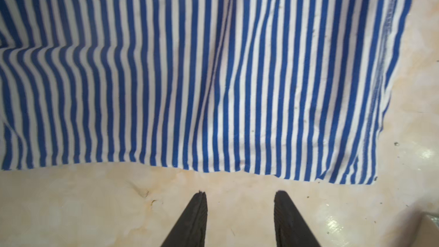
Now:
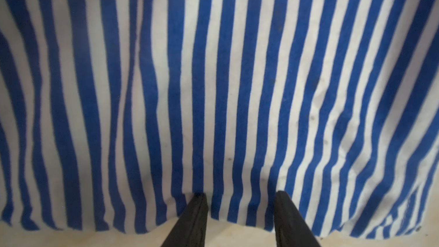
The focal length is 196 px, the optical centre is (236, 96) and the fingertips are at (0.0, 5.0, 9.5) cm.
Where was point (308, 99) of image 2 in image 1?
[292, 97]
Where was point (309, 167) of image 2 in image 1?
[298, 137]
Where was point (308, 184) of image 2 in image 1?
[299, 149]
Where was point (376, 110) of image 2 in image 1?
[334, 103]
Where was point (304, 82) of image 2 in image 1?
[289, 88]
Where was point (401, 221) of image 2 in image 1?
[361, 172]
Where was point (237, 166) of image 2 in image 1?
[257, 136]
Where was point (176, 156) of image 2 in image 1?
[226, 132]
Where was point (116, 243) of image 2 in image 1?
[185, 185]
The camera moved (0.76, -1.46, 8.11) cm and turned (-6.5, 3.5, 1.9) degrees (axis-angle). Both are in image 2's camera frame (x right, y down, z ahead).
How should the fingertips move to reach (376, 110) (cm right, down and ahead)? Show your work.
Match in image 1: (334, 103)
Lens distortion: small
Corrected for the turn = (334, 103) rotated by (6.5, -3.5, -1.9) degrees = (320, 78)
Disparity in x = 320 - 376 = -56 px
Pixels from centre = 320 - 236 = 84 px
Depth = (focal length · move right - pixels from centre · move ahead) / disparity = (196 · 0.76 - 84 · 8.11) / (-56) = (148.96 - 681.24) / (-56) = -532.28 / (-56) = 9.5 cm
Right of the camera = (x - centre x) · depth / focal length = (376 - 236) · 9.5 / 196 = 6.8 cm
Down from the camera = (y - centre y) · depth / focal length = (110 - 96) · 9.5 / 196 = 0.7 cm
Offset = (right, down, depth) - fingertips = (6.8, 0.7, 9.5) - (0.0, 5.0, 9.5) = (6.8, -4.3, 0.0) cm
Would closing now pinch that exact spot? no
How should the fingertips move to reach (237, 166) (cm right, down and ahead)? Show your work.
Match in image 1: (257, 136)
Lens distortion: small
Corrected for the turn = (257, 136) rotated by (6.5, -3.5, -1.9) degrees = (246, 113)
Disparity in y = 113 - 166 = -53 px
Pixels from centre = 113 - 96 = 17 px
Depth = (focal length · move down - pixels from centre · move ahead) / disparity = (196 · (-1.46) - 17 · 8.11) / (-53) = (-286.16 - 137.87) / (-53) = -424.03 / (-53) = 8.0 cm
Right of the camera ≈ 0.0 cm
Down from the camera ≈ 2.7 cm
Offset = (right, down, depth) - fingertips = (0.0, 2.7, 8.0) - (0.0, 5.0, 9.5) = (0.0, -2.3, -1.5) cm
Would closing now pinch that exact spot? no
